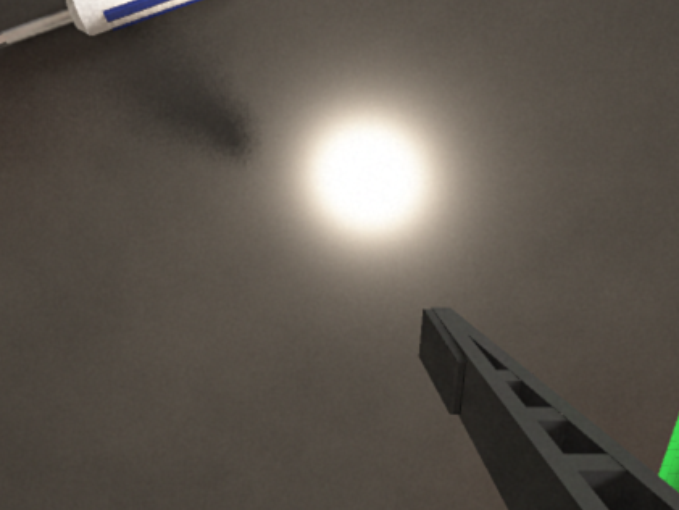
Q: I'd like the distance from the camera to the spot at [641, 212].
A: 9.2 in
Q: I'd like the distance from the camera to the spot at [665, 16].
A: 8.2 in
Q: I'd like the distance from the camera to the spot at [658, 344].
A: 10.2 in
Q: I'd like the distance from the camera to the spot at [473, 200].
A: 8.5 in
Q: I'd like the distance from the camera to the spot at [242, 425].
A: 9.1 in
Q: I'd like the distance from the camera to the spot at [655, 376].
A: 10.4 in
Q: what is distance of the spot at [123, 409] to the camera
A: 8.5 in
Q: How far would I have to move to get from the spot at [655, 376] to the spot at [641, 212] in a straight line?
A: 3.0 in
